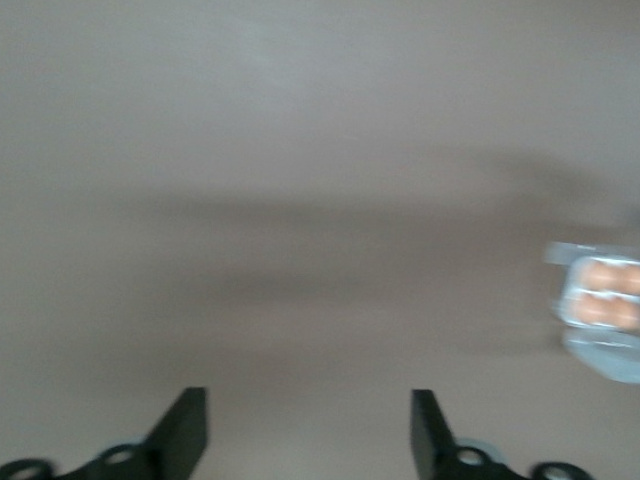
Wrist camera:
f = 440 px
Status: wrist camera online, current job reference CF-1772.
How far apart are point 199,383 and the box near 614,312 in real space, point to point (cm)? Round it.
=> 55 cm
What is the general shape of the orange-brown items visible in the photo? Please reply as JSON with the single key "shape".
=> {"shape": "rounded"}
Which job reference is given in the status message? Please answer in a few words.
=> Job reference CF-1772.
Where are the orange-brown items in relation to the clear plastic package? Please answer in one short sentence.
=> The orange-brown items are in the clear plastic package.
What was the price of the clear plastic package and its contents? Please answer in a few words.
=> The photo cannot show this.
